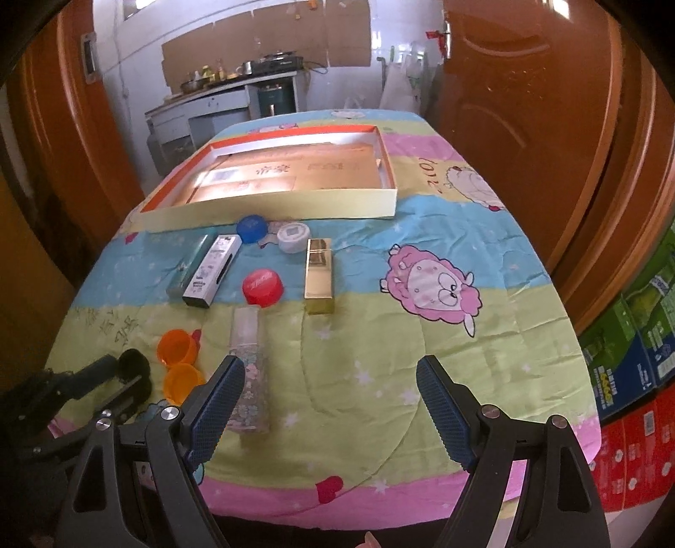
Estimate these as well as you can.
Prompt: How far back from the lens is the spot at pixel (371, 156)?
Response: 33.7 centimetres.

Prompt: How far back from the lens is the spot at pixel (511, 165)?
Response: 51.6 centimetres.

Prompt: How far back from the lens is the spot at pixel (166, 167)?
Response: 171.5 centimetres.

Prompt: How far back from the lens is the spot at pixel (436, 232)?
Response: 23.0 centimetres.

